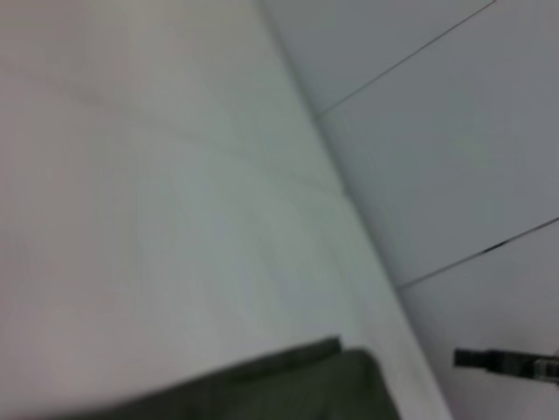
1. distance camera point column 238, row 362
47.9 cm
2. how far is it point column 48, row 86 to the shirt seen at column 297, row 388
36.2 cm
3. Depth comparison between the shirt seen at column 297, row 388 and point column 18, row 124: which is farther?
the shirt seen at column 297, row 388
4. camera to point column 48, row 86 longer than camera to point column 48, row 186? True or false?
true
